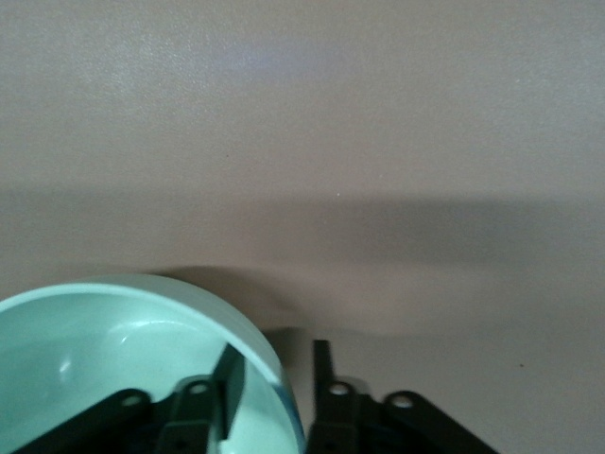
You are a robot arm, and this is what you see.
**Question:** What is the depth value of the green bowl at (104, 349) in meters?
**Answer:** Approximately 0.166 metres.

**Question:** Between the spot at (463, 184) and the spot at (575, 438), how much farther out is the latter in meters?
**Answer:** My estimate is 0.028 metres.

**Question:** depth of the spot at (554, 164)
Answer in meters.
**Answer:** It's about 0.156 metres away.

